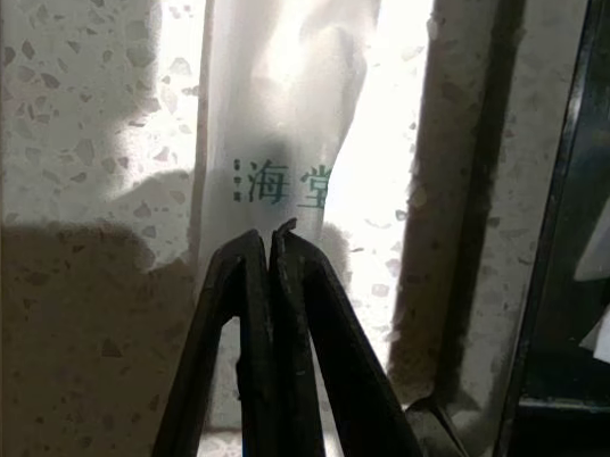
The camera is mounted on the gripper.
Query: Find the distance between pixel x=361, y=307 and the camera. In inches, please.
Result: ~7.4 inches
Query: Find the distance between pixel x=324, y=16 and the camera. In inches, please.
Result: ~6.4 inches
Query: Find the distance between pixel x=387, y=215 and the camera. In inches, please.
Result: ~7.3 inches
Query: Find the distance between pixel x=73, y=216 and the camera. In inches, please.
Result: ~6.9 inches
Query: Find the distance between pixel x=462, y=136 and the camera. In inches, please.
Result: ~7.3 inches
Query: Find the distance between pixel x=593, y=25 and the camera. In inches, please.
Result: ~5.9 inches
